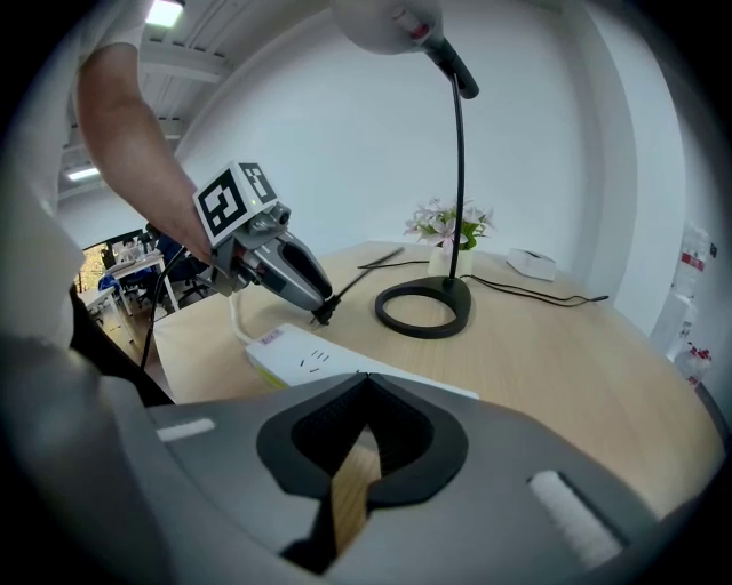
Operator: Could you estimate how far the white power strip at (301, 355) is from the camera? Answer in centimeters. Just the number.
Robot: 13.6
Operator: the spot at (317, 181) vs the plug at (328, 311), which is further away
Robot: spot at (317, 181)
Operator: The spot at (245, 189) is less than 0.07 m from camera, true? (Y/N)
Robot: N.
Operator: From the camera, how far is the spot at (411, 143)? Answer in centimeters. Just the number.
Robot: 63.7
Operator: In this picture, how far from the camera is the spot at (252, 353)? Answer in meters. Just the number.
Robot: 0.134
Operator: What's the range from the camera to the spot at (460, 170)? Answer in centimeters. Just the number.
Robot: 23.1
